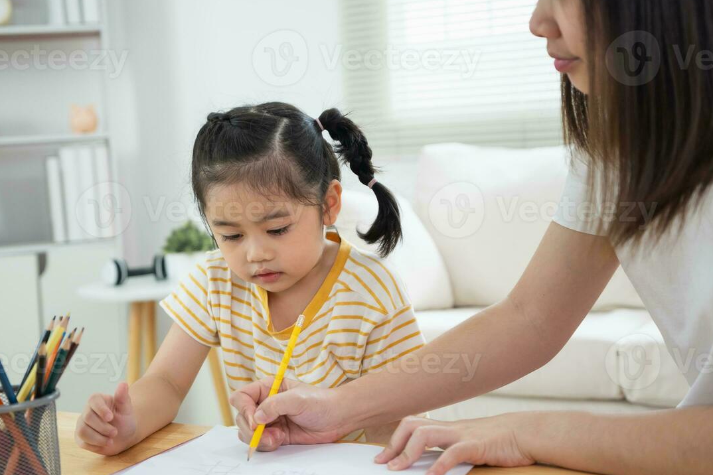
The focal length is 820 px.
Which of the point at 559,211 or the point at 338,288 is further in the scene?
the point at 338,288

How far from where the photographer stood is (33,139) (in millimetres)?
2795

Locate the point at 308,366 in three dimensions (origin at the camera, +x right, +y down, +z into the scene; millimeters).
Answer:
(-69, 185, 1177)

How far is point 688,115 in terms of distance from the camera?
0.74 metres

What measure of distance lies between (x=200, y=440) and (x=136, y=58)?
2.65m

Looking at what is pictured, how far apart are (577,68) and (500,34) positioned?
2211mm

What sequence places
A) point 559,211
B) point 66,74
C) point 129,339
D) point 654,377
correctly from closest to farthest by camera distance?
point 559,211 → point 654,377 → point 129,339 → point 66,74

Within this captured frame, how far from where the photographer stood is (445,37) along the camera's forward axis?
10.1 ft

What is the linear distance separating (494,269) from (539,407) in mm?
532

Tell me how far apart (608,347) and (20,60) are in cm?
238

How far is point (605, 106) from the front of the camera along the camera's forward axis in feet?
2.54

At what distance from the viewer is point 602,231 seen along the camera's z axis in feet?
2.96

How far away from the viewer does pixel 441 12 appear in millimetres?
3054

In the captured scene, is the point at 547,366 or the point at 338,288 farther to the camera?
the point at 547,366

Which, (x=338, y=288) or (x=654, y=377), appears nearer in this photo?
(x=338, y=288)

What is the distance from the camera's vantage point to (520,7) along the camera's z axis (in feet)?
9.53

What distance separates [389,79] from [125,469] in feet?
8.38

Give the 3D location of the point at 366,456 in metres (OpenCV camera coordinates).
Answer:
(0.01, 0.21, 0.81)

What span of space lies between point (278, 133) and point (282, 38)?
6.98 feet

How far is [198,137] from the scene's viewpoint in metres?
1.20

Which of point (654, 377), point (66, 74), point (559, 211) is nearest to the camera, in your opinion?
point (559, 211)

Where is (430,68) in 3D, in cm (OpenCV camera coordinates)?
(28, -64, 310)

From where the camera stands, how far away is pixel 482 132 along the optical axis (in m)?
3.02
